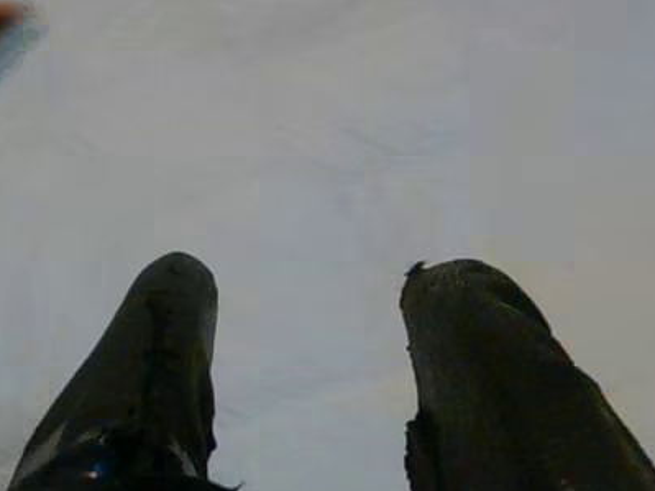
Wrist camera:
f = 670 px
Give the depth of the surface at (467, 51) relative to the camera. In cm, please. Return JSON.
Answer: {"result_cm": 36.6}
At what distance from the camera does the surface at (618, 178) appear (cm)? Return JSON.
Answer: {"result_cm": 29.7}
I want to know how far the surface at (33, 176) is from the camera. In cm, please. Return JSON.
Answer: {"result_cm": 37.1}
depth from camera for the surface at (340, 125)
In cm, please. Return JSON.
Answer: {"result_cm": 34.9}
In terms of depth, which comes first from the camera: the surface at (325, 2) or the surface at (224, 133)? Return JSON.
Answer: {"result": "surface at (224, 133)"}
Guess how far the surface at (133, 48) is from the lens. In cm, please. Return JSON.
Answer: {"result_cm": 43.2}
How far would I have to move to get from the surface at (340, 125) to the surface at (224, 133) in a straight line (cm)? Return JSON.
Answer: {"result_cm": 6.5}
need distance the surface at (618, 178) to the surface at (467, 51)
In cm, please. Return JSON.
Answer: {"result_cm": 11.3}
